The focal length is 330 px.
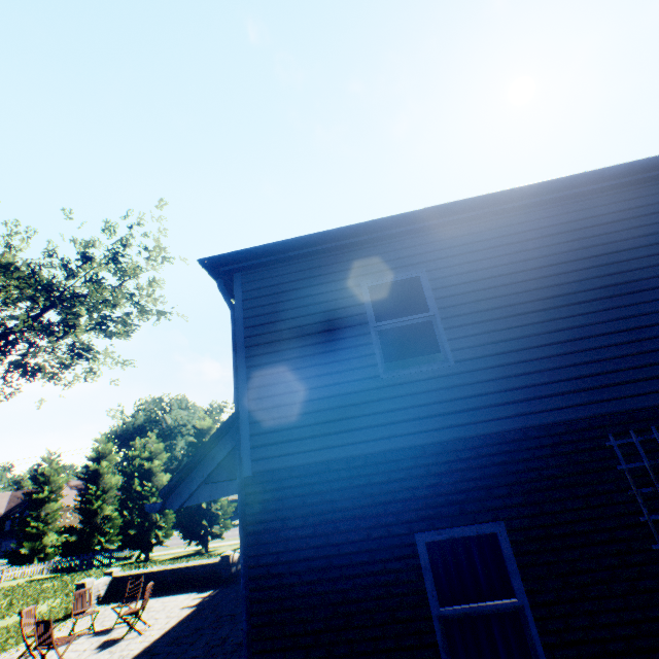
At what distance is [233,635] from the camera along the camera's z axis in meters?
8.20

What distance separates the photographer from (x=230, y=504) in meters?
29.9

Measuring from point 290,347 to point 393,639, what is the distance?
3682 millimetres

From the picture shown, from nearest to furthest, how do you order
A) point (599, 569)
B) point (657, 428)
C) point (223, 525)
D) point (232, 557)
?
point (599, 569)
point (657, 428)
point (232, 557)
point (223, 525)

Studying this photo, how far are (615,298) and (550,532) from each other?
3230mm

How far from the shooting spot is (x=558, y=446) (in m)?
4.04

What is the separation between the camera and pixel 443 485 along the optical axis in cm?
408

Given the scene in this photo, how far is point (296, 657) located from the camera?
145 inches

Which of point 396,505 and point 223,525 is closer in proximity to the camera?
point 396,505

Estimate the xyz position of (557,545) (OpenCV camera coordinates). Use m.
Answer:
(2.56, 2.42, 3.70)

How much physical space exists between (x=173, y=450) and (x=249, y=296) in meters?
81.9

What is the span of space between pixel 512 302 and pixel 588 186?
2284 mm

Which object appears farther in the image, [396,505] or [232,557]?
[232,557]

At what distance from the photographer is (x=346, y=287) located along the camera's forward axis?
17.4 feet

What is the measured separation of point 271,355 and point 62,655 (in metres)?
9.77

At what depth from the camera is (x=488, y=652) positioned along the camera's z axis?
3.73 metres

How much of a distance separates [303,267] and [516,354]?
3.47m

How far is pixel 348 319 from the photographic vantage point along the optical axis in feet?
16.7

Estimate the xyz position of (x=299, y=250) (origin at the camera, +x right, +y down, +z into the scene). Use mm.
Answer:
(-502, -1302, 5445)

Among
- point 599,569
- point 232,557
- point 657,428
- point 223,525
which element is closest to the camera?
point 599,569

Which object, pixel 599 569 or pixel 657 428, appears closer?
pixel 599 569

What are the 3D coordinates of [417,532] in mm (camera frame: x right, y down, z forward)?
(1053, 2433, 3941)

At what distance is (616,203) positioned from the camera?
511 cm
